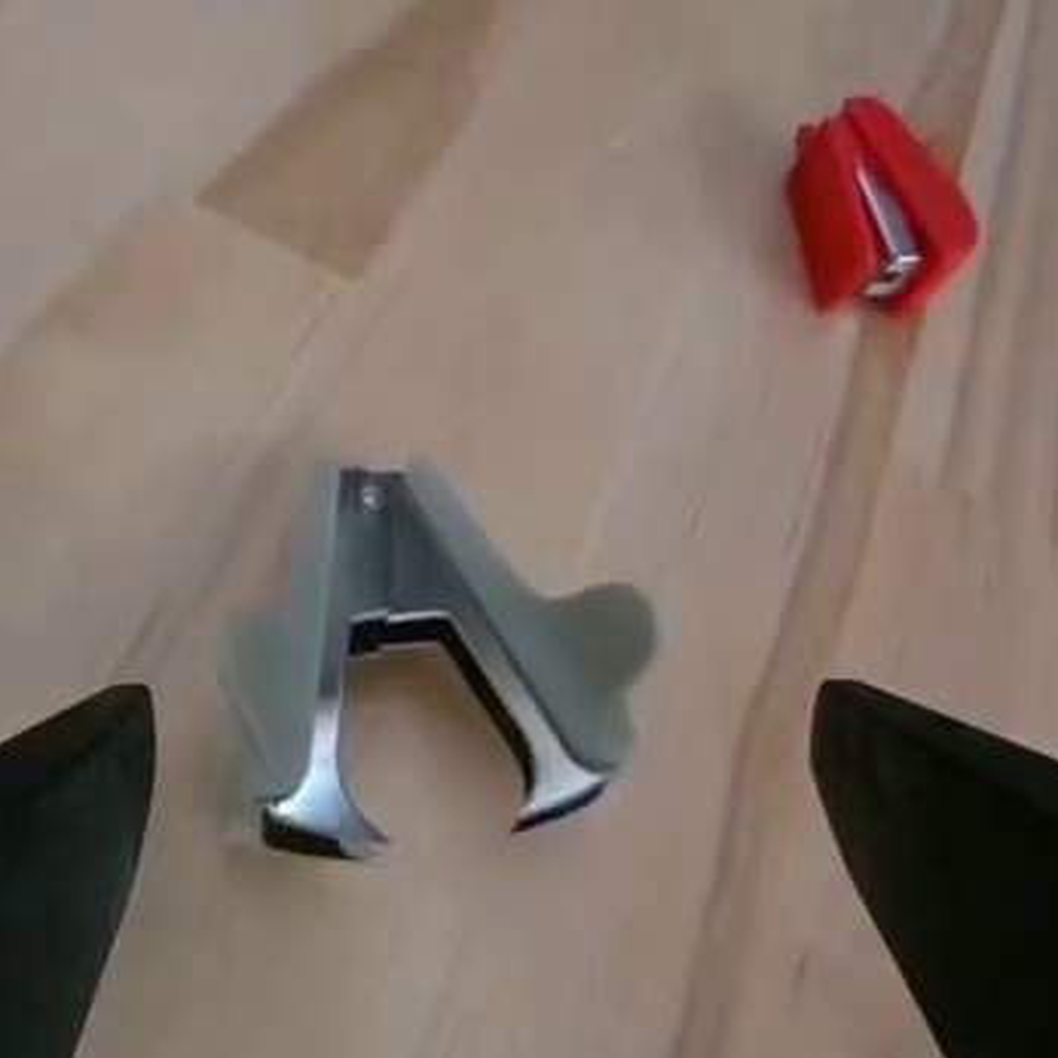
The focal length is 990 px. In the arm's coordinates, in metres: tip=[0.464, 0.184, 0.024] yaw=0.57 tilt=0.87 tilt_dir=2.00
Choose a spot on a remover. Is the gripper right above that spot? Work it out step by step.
Remover: at (386, 567)
Spot straight below the gripper: (453, 783)
Error right in the image ≈ -0.011 m
Error up in the image ≈ 0.025 m
Image right, in the arm's axes = (cos(yaw), sin(yaw)) = (cos(0.57), sin(0.57)) = (0.842, 0.540)
Image up, in the arm's axes = (-sin(yaw), cos(yaw)) = (-0.540, 0.842)
Move = error right × image right + error up × image up = -0.011 × (0.842, 0.540) + 0.025 × (-0.540, 0.842) = (-0.023, 0.015) m
New position = tip + move = (0.464, 0.184) + (-0.023, 0.015) = (0.441, 0.199) m
Distance to move = √((-0.023)² + 0.015²) = 0.027 m
Lined up (within 0.02 m)? 0.027 ≥ 0.02, so no
